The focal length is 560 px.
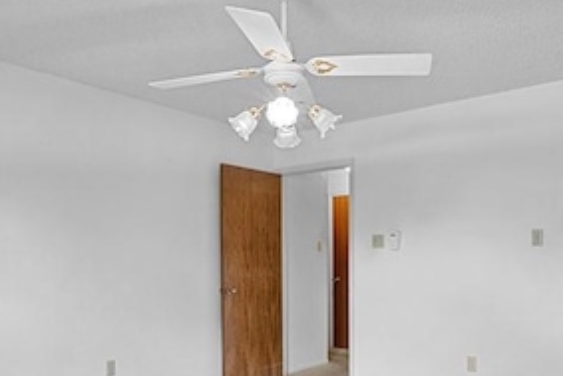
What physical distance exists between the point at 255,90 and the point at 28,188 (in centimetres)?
170

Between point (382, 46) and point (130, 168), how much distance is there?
203 cm

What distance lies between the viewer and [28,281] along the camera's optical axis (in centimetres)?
347

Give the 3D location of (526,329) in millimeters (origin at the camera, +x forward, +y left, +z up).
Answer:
(3895, -1729, -1017)

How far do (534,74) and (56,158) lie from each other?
3.21m

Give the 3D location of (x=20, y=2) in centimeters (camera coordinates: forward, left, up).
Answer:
(275, 124, 85)

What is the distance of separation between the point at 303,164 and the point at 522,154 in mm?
1932

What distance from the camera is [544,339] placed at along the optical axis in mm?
3815

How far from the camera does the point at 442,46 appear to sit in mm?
3368

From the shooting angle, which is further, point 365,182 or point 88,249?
point 365,182

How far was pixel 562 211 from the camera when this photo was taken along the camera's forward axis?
386 cm

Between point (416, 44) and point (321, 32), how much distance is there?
594 millimetres

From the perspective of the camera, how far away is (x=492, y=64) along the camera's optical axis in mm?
3679

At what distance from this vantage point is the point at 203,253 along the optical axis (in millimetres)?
4727

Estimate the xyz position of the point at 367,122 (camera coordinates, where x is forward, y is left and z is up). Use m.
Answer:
(4.94, -0.72, 0.53)

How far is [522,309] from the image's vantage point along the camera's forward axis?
393cm

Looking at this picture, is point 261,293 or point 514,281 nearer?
point 514,281

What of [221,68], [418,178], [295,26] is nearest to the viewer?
[295,26]

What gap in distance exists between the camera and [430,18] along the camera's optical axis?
2998 mm

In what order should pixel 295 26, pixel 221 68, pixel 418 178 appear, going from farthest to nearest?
pixel 418 178, pixel 221 68, pixel 295 26

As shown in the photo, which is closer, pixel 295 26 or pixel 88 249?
pixel 295 26

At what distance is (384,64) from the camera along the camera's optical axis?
2.31 metres

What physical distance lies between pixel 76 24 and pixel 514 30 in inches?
90.7
